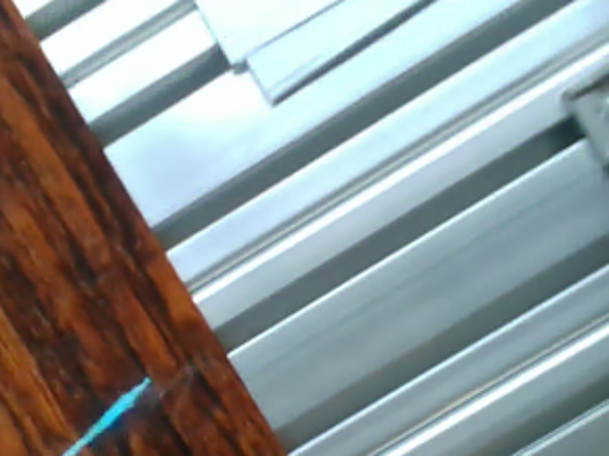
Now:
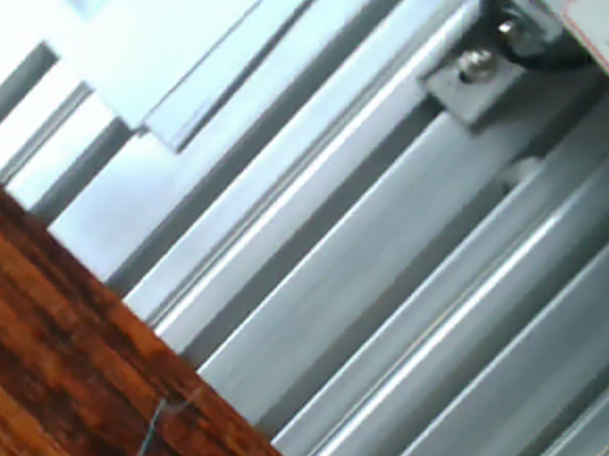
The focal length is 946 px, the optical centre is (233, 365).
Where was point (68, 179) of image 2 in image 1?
[140, 101]
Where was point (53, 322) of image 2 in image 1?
[82, 256]
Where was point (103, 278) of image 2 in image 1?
[151, 223]
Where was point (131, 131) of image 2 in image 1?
[228, 65]
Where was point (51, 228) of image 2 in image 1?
[107, 150]
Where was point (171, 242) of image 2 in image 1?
[238, 202]
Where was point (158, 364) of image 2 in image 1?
[187, 335]
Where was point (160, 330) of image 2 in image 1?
[199, 298]
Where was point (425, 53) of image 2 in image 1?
[578, 69]
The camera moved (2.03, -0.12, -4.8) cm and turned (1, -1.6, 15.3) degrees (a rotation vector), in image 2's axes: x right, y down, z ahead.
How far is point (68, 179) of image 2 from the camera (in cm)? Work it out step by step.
Same point in image 1: (140, 101)
Lens distortion: small
With the camera's turn undone = (140, 101) rotated by (-1, 1.6, -15.3) degrees = (103, 149)
Disparity in x = 103 − 68 = 35 px
Pixels from centre = 103 − 233 = -130 px
Depth = (focal length × move right − pixels from centre × move ahead) ÷ disparity = (946 × 2.03 − (-130) × (-4.8)) ÷ 35 = (1920.38 − 624) ÷ 35 = 1296.38 ÷ 35 = 37.0 cm
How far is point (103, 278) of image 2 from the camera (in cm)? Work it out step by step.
Same point in image 1: (151, 223)
Lens distortion: small
With the camera's turn undone = (151, 223) rotated by (-1, 1.6, -15.3) degrees = (145, 263)
Disparity in x = 145 − 103 = 42 px
Pixels from centre = 145 − 233 = -88 px
Depth = (focal length × move right − pixels from centre × move ahead) ÷ disparity = (946 × 2.03 − (-88) × (-4.8)) ÷ 42 = (1920.38 − 422.4) ÷ 42 = 1497.98 ÷ 42 = 35.7 cm
